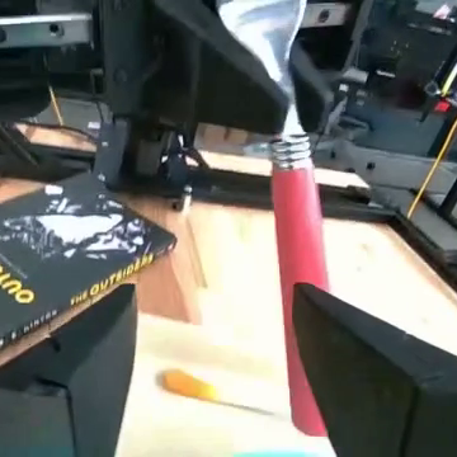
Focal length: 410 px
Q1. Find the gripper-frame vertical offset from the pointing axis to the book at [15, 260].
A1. Down by 8.8 centimetres.

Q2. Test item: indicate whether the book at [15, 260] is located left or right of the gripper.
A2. Left.

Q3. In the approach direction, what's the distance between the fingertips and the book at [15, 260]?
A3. 21.3 centimetres.

